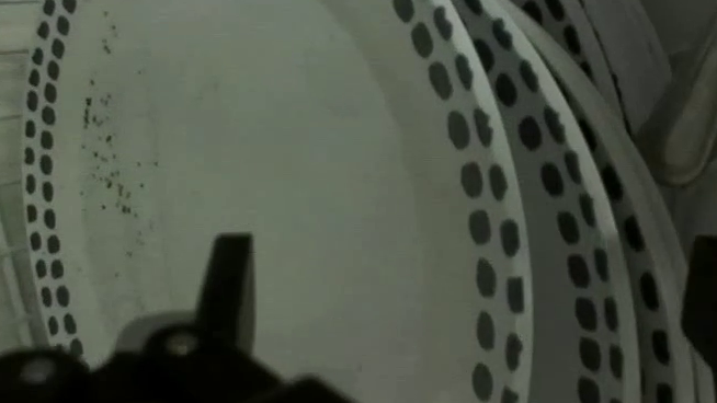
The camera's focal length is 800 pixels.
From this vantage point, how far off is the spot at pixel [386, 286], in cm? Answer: 22.8 cm
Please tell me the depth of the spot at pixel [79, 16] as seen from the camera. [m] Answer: 0.304 m
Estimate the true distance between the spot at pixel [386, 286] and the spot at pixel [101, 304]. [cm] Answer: 15.0 cm
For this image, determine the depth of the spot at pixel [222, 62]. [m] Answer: 0.257 m
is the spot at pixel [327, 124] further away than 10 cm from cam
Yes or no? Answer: yes
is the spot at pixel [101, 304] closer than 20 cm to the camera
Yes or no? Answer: no
